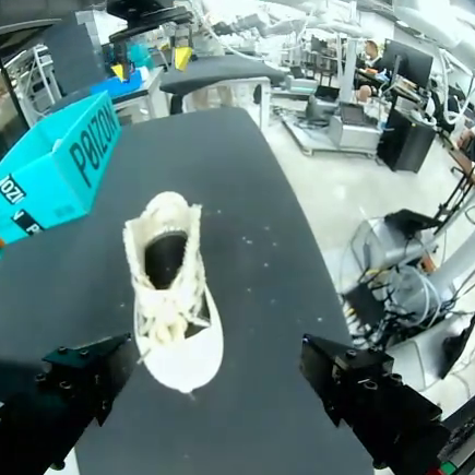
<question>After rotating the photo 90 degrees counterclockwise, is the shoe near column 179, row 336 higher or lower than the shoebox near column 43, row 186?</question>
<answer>higher</answer>
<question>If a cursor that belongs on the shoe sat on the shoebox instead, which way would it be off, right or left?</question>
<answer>left</answer>
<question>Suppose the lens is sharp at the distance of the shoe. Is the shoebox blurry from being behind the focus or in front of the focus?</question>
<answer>behind the focus</answer>
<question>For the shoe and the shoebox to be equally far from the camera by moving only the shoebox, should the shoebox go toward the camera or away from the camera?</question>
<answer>toward the camera</answer>
